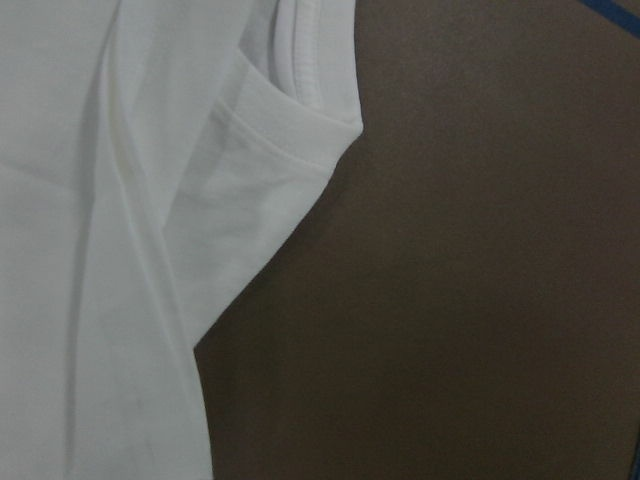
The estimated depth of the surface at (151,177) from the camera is 18.2 centimeters.
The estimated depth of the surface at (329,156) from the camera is 19.8 centimeters.
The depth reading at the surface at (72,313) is 17.5 centimeters.
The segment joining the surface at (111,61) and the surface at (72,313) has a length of 9.8 centimeters.
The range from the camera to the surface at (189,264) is 18.5 centimeters.
